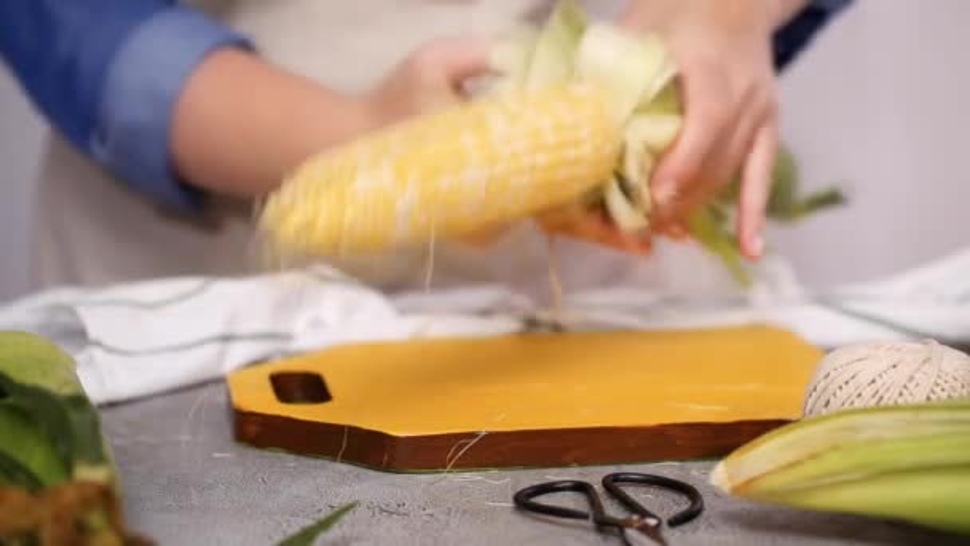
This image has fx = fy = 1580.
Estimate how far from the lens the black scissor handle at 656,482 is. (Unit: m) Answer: 0.725 m
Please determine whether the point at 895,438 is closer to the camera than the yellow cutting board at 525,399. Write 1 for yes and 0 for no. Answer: 1
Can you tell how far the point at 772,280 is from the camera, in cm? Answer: 119.5 cm
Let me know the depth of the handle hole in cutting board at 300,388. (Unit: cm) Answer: 88.7 cm
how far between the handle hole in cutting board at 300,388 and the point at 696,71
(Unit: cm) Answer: 29.4 cm
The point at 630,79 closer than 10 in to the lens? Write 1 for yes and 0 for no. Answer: 0
